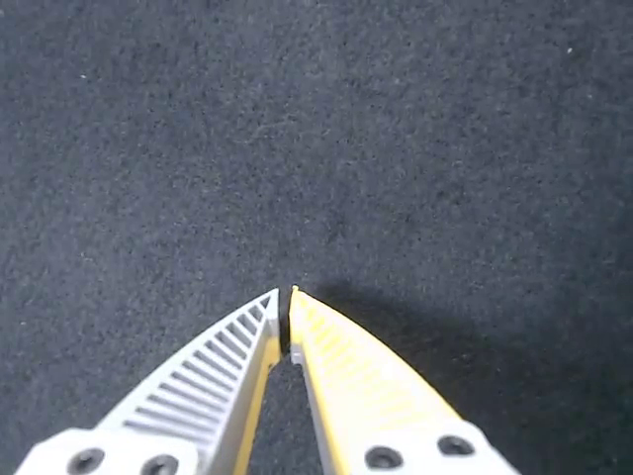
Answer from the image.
lens-to-point at 79,237 distance: 6 inches
the point at 79,237 to the point at 527,90 dist: 6 inches
the point at 590,457 or the point at 45,179 farther away: the point at 45,179
the point at 366,162 depth: 5 inches
d(the point at 590,457, the point at 286,225): 4 inches
lens-to-point at 286,225 distance: 5 inches
viewer distance to the point at 425,184: 5 inches
estimated depth of the point at 527,90: 5 inches
